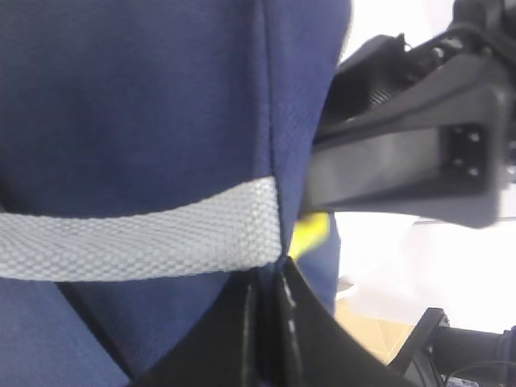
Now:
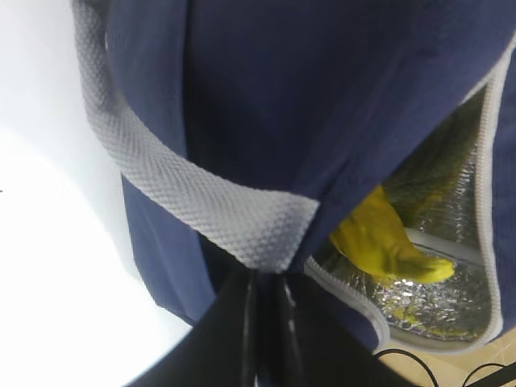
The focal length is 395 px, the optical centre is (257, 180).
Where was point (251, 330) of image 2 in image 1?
on the gripper
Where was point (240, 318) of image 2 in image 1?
on the gripper
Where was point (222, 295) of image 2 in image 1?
on the gripper
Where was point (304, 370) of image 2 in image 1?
on the gripper
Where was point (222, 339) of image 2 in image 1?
on the gripper
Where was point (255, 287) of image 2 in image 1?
on the gripper
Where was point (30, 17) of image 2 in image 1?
out of view
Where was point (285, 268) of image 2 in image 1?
on the gripper
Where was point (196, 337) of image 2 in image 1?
on the gripper
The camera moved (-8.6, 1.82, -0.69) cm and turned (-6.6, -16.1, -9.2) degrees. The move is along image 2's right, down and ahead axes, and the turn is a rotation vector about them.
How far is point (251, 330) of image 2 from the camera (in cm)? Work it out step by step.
Match in image 1: it moves with the camera, so can't triangulate
Estimated depth ≈ 8.0 cm
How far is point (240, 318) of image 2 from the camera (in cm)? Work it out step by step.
Match in image 1: it moves with the camera, so can't triangulate
Estimated depth ≈ 8.2 cm
